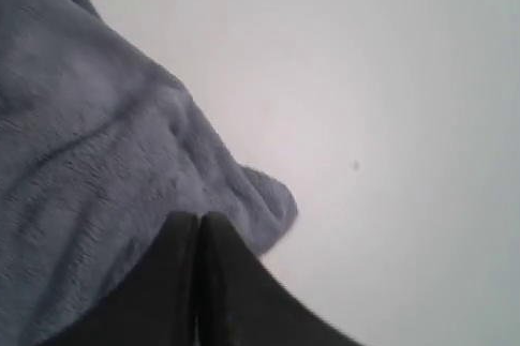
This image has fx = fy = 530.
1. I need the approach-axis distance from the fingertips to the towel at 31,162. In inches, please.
3.9 inches.
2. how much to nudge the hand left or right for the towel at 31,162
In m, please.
0.066 meters left.
